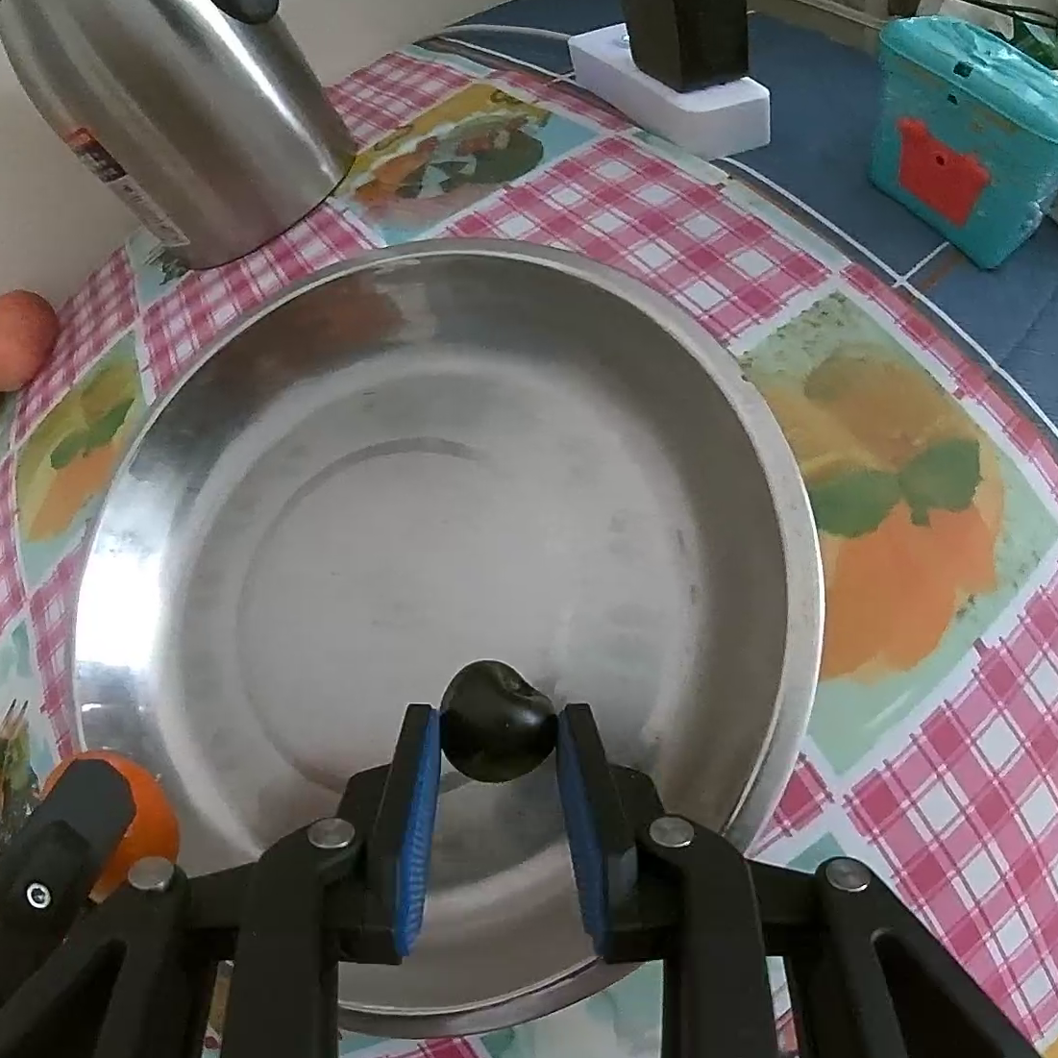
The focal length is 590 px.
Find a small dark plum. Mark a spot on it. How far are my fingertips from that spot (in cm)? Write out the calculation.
Where the fingertips would meet: at (496, 733), depth ~ 12.9 cm
Small dark plum: at (497, 721), depth ~ 11.9 cm
Forward = object depth - fingertip depth = 11.9 - 12.9 = -1.0 cm
Right of the fingertips ~ 0.0 cm
Down from the fingertips ~ -0.6 cm
Straight-line distance = sqrt(forward**2 + right**2 + down**2) = sqrt((-1.0)**2 + 0.0**2 + (-0.6)**2) = 1.2 cm
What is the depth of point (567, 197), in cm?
20.7
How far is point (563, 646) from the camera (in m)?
0.16
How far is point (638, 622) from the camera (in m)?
0.15
